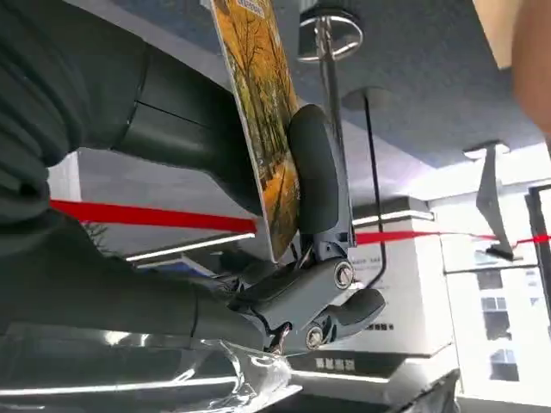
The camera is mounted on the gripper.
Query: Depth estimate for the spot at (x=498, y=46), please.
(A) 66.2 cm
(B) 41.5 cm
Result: B
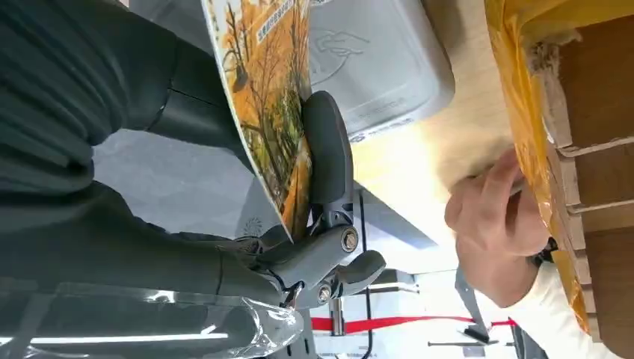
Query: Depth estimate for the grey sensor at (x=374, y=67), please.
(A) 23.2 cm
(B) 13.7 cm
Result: B
